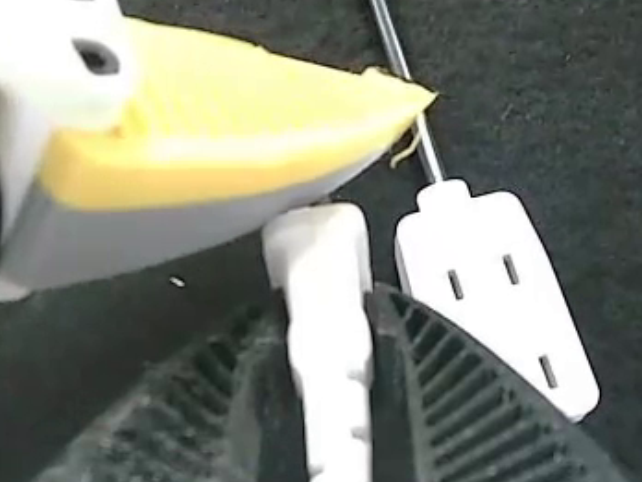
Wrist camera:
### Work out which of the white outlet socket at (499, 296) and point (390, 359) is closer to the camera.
point (390, 359)

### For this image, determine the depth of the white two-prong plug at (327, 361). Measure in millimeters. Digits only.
115

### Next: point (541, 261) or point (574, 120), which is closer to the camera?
point (541, 261)

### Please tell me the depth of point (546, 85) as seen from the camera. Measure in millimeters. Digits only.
205

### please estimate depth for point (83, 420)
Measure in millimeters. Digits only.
181

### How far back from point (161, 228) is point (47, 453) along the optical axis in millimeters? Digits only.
81

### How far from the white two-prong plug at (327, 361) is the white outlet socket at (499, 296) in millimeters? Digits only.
64

